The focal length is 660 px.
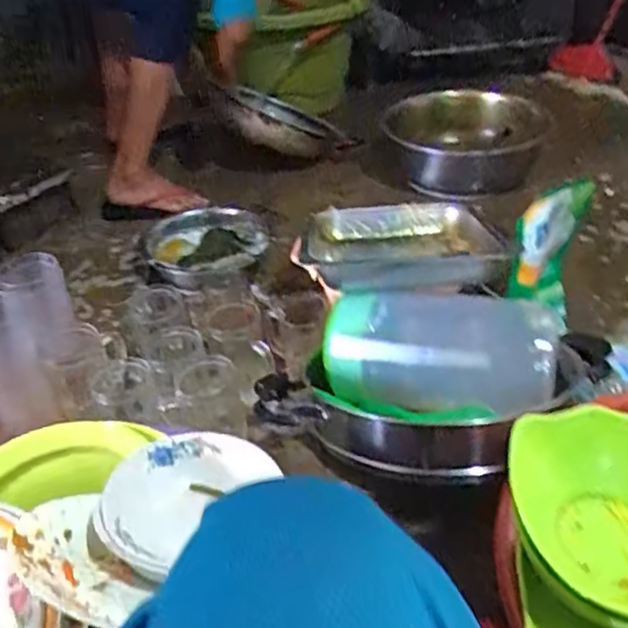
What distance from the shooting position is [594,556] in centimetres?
50.4

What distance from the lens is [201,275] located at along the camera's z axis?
3.624 ft

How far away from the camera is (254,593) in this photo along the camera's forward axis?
0.296m

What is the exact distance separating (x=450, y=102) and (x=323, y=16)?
13.18 inches

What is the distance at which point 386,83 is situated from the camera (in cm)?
187.6

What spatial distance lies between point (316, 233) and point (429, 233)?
179 millimetres

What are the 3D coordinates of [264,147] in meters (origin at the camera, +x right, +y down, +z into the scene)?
(-0.109, -0.367, 1.447)

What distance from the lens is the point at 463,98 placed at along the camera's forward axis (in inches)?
56.39

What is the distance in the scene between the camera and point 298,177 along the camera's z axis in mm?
1545

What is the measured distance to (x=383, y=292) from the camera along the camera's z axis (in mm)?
829

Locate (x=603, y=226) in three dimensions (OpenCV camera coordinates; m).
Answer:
(0.559, -0.170, 1.268)

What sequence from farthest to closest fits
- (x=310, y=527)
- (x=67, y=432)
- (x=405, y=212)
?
(x=405, y=212) → (x=67, y=432) → (x=310, y=527)

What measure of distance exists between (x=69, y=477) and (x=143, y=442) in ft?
0.257

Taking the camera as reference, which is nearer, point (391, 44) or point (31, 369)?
point (31, 369)

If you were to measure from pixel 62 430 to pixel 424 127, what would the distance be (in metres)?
1.119

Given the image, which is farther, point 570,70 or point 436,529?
point 570,70

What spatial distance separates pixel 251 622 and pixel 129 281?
939mm

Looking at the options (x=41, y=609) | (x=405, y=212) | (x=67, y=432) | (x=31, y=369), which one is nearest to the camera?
(x=41, y=609)

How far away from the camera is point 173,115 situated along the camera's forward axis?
151.6 cm

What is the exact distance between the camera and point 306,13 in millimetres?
1391

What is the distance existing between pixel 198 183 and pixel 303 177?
246 mm

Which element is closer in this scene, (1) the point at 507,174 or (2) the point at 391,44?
(1) the point at 507,174

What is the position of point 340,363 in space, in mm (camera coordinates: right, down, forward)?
(32, 60, 793)
